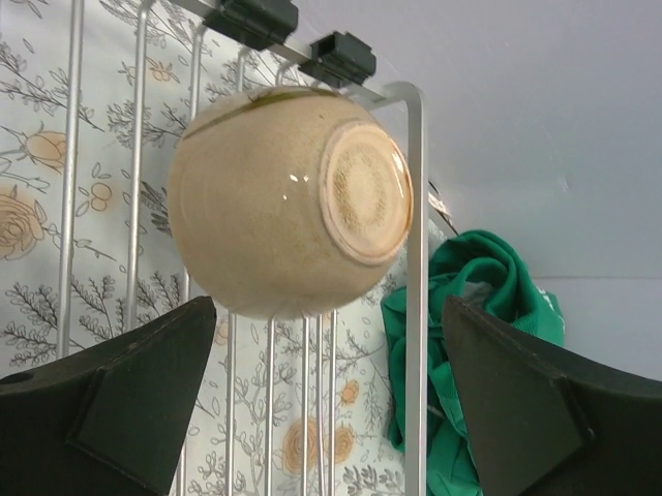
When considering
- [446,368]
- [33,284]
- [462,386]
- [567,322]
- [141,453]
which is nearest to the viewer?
[141,453]

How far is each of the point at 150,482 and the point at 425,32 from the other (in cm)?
29.2

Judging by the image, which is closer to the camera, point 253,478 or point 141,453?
point 141,453

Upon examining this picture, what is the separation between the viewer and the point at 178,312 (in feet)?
0.395

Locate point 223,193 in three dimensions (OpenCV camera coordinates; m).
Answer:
(-0.038, -0.021, 0.143)

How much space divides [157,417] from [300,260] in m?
0.069

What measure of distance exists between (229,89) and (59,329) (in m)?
0.160

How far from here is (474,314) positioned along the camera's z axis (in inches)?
4.66

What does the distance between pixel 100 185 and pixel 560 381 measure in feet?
0.658

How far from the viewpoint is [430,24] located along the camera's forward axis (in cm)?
26.8

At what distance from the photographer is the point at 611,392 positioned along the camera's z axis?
0.062m

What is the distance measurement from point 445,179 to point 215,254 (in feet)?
1.082

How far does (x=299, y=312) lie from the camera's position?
0.166 metres

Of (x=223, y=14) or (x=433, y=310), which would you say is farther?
(x=433, y=310)

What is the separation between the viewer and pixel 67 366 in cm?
8.2

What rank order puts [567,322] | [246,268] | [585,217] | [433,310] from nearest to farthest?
[246,268]
[433,310]
[585,217]
[567,322]

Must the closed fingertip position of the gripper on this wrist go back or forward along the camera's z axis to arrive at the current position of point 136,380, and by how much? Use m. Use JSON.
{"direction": "back", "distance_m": 0.059}

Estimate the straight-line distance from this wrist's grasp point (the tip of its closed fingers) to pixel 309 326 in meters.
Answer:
0.143

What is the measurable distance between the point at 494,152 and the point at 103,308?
340 mm

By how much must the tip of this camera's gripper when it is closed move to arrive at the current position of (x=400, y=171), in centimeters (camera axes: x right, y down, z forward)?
(3.2, -5.5, 3.2)

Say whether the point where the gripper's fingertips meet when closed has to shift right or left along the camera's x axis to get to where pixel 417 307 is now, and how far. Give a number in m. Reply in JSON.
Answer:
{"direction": "right", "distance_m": 0.047}

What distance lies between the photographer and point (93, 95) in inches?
7.49

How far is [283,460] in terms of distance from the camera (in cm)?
27.0

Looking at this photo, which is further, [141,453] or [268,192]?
[268,192]

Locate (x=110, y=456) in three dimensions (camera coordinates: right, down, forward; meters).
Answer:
(-0.044, 0.040, 0.079)

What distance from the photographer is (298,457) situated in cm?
28.0

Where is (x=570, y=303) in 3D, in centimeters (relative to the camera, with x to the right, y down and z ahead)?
(29.0, 6.2, 49.0)
